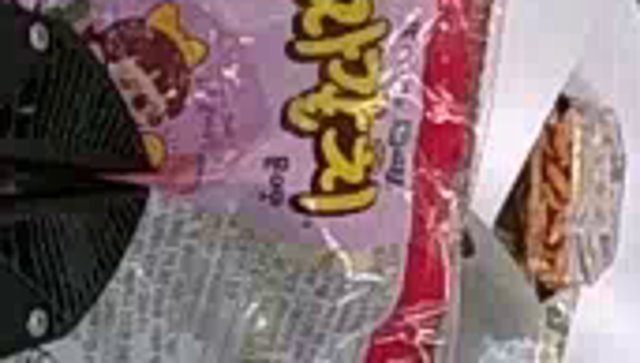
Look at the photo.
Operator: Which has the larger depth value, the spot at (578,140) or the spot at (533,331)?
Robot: The spot at (578,140)
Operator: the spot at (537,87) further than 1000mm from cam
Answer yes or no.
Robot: No
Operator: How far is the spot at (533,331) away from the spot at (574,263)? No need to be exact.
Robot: ~177mm
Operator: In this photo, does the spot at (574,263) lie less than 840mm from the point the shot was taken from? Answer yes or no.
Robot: Yes
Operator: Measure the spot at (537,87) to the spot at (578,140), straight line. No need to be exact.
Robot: ~72mm
